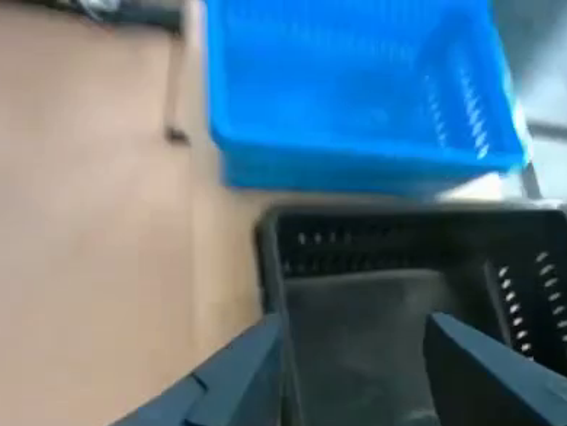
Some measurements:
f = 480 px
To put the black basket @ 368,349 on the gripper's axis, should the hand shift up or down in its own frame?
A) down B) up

A

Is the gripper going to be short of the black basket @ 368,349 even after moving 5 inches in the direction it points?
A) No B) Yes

B

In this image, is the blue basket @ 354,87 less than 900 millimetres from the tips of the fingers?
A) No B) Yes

B

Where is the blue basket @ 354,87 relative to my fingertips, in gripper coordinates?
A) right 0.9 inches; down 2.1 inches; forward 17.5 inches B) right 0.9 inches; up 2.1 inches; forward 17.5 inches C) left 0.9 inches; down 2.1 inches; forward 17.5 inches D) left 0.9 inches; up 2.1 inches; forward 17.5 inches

B

